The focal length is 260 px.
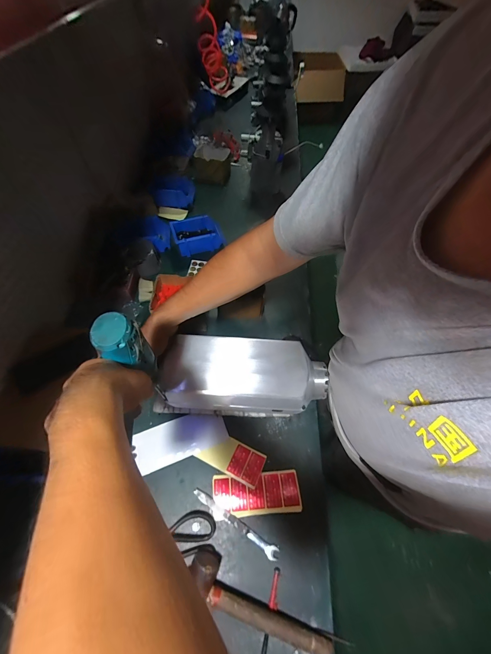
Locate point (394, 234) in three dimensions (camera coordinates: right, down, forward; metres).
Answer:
(0.120, -0.075, 0.213)

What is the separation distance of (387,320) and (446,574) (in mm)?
1405

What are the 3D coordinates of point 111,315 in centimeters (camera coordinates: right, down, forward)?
(-14.8, -1.2, 29.3)

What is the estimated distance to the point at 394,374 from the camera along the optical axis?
0.224m

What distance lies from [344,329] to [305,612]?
1.846 feet

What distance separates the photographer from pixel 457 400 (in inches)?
6.55

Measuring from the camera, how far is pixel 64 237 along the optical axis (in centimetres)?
75.3

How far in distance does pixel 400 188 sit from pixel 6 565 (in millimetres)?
924

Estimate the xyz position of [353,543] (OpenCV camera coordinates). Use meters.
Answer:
(0.458, 0.914, 1.116)

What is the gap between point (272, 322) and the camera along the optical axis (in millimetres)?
848

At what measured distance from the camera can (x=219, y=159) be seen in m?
1.186

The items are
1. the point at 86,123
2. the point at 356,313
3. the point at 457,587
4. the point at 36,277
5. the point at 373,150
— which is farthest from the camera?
the point at 457,587

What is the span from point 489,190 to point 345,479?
0.712 m

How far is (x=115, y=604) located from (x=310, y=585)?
0.593m

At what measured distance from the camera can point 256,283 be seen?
0.443m

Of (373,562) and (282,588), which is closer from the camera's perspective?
(282,588)

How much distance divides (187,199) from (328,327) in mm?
790

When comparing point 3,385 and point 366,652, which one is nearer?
point 3,385

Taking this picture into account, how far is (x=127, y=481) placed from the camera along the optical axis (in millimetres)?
155

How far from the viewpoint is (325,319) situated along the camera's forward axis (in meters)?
0.928

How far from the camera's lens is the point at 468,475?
159 millimetres

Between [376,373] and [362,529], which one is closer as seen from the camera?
[376,373]

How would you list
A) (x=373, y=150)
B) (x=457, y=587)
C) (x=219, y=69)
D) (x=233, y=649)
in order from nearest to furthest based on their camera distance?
(x=373, y=150) → (x=233, y=649) → (x=457, y=587) → (x=219, y=69)
